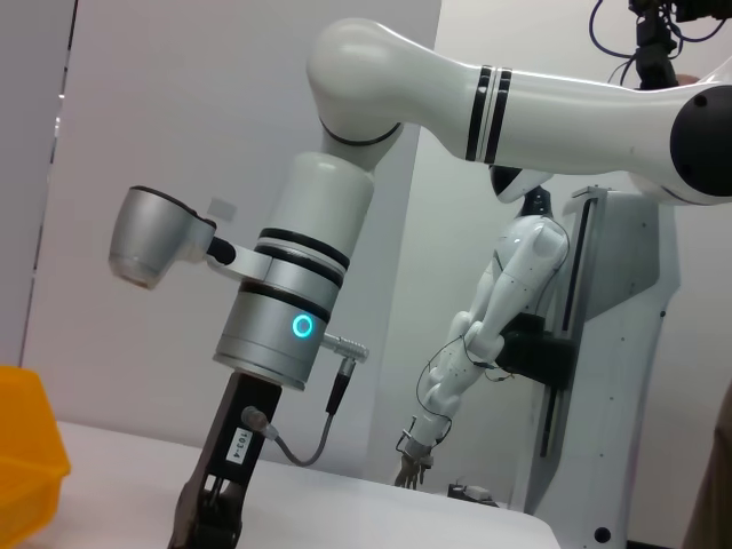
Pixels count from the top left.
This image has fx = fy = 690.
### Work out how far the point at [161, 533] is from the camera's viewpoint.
0.542 metres

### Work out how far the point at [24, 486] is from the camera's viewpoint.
0.435 metres

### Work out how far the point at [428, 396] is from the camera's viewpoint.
1.905 metres

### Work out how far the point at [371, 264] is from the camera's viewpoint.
0.767 metres

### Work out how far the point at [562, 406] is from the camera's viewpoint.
1.979 metres

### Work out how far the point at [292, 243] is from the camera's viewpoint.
0.487 metres

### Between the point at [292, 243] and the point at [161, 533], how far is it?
0.252 metres

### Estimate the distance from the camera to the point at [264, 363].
0.462 metres

